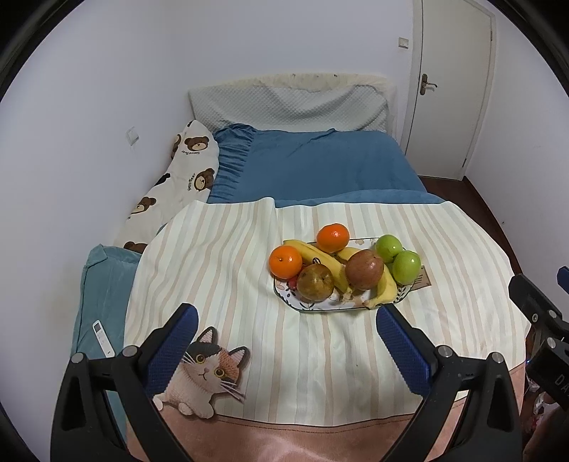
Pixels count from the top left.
Please report the distance between the lens and the orange at <285, 260>. (Unit: centimeters) Leave out the unit.
Answer: 42.1
Hey, how wide's the orange at <285, 260>? (Unit: centimeters) Leave out the unit.
Answer: 6.5
I want to know how far the fruit plate is from the camera. (Unit: centimeters) Leave out the unit.
Answer: 38.7
